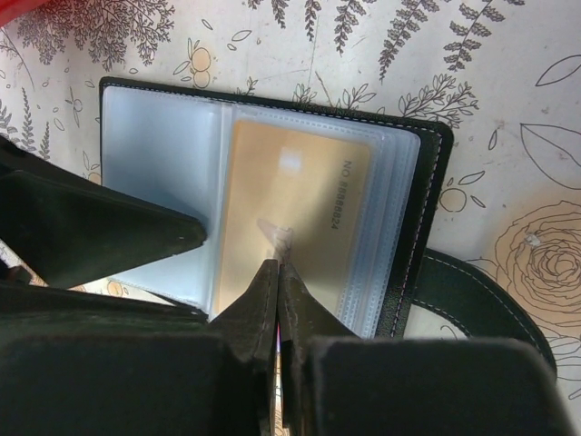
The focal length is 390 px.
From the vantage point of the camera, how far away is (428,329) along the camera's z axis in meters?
0.141

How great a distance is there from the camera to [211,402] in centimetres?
3.1

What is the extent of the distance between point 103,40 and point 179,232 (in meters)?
0.105

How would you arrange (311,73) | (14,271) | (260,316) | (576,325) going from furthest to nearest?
(14,271) > (311,73) > (576,325) > (260,316)

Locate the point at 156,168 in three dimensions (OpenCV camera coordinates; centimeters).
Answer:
(-6.2, -2.3, 18.0)

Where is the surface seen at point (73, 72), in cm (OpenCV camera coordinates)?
(-11.4, -7.7, 20.3)

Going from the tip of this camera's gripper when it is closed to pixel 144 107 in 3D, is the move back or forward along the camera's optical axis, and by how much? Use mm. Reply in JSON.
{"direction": "forward", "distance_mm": 28}

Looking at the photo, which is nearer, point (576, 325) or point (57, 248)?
point (576, 325)

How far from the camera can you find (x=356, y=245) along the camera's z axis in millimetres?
145

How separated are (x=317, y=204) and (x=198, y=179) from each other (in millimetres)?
57

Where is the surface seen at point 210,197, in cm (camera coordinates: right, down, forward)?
(-3.5, -0.9, 17.0)

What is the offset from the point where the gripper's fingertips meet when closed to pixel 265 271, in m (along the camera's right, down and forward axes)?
(-0.004, -0.003, -0.020)

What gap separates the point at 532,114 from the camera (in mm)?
117

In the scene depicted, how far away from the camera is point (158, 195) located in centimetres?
18.2

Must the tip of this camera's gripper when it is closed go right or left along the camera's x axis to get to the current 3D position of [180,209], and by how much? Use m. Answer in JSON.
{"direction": "left", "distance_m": 0.046}

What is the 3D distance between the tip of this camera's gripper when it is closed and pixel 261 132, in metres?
0.054

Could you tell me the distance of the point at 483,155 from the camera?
0.124 meters

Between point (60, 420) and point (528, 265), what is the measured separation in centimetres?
13.2

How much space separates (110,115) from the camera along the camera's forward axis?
0.185m

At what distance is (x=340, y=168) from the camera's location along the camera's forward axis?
143 mm

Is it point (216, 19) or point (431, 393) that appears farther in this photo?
point (216, 19)

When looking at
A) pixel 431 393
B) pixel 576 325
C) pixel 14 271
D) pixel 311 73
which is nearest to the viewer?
pixel 431 393

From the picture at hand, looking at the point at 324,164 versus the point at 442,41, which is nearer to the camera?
the point at 442,41

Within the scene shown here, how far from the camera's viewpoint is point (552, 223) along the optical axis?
119mm

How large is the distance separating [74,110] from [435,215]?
19.0cm

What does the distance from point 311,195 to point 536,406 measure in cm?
12.1
